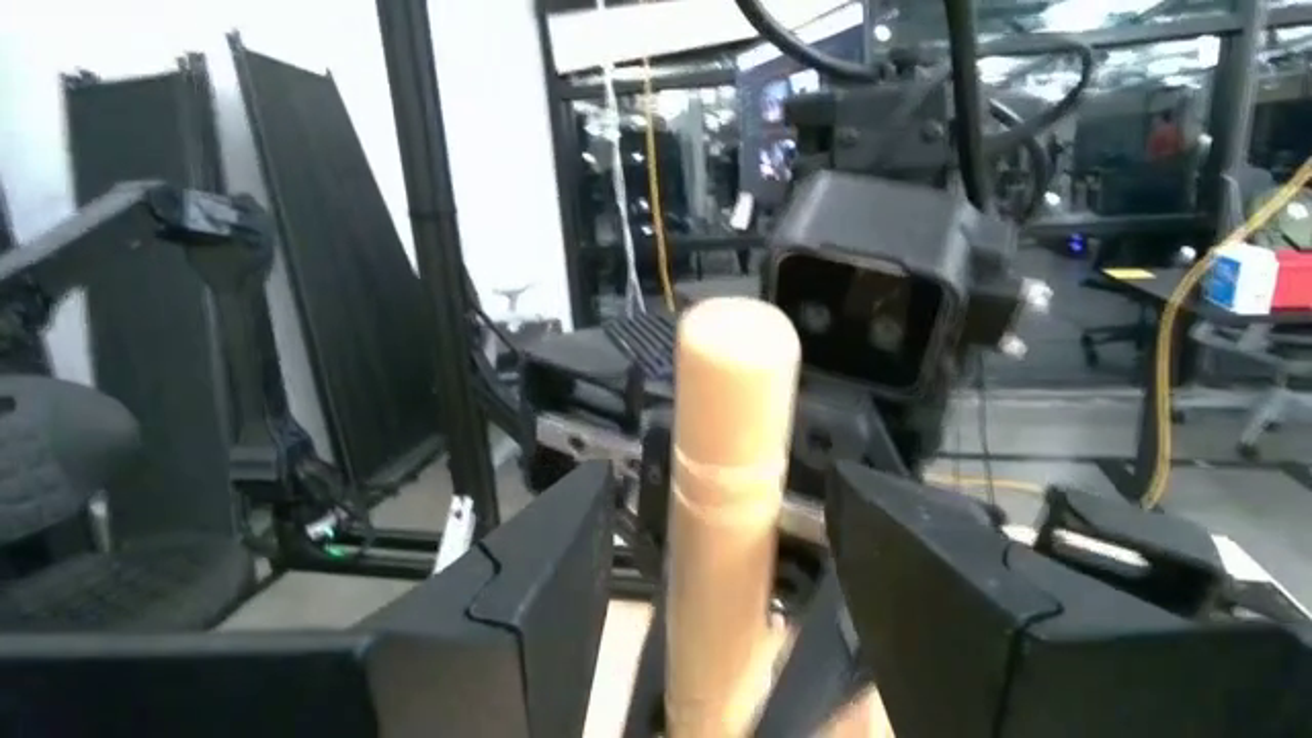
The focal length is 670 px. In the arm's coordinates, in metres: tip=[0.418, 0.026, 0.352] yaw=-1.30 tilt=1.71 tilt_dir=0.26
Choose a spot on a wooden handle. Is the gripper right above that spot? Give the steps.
Wooden handle: at (741, 349)
Spot straight below the gripper: (738, 670)
Offset right in the image ≈ 0.001 m
Offset up in the image ≈ -0.015 m (measured in the arm's xy plane; from this camera angle, the point appears above the landing spot)
Image right, in the arm's axes = (cos(yaw), sin(yaw)) = (cos(-1.30), sin(-1.30)) = (0.267, -0.964)
Image up, in the arm's axes = (-sin(yaw), cos(yaw)) = (0.964, 0.267)
Move = offset right · image right + offset up · image up = 0.001 · (0.267, -0.964) + (-0.015) · (0.964, 0.267) = (-0.014, -0.005) m
Target = tip + move = (0.418, 0.026) + (-0.014, -0.005) = (0.404, 0.021) m
Length of the move = √((-0.014)² + (-0.005)²) = 0.015 m
Lined up (within 0.02 m)? 0.015 < 0.02, so yes
